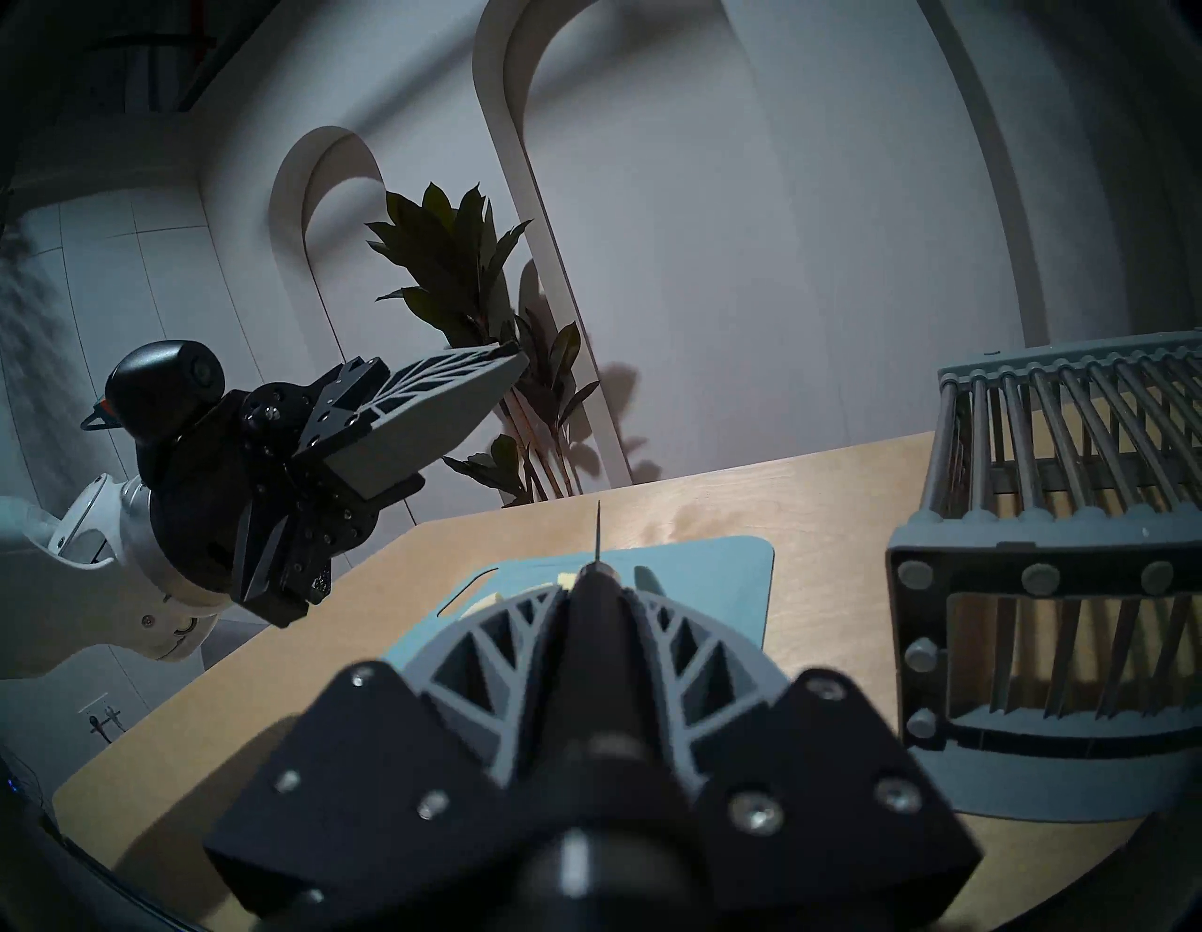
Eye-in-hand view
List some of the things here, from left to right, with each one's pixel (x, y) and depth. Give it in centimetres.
- green leafy plant: [456, 258]; 131.1 cm
- light blue cutting board: [727, 580]; 29.2 cm

